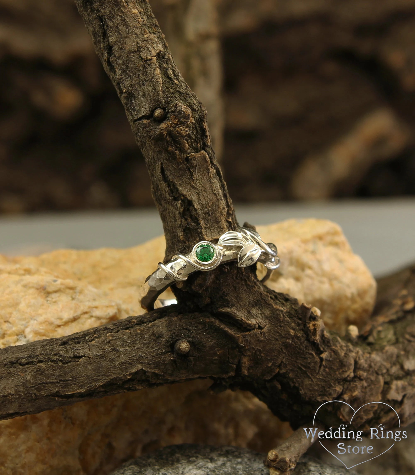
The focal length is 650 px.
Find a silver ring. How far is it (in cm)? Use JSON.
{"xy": [209, 261], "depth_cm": 9.0}
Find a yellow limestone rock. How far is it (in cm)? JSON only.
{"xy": [322, 271], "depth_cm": 12.3}
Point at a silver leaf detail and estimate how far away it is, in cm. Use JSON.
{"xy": [232, 239], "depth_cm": 9.3}
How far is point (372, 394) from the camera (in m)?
0.101
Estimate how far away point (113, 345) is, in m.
0.092
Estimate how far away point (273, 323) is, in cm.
9.6
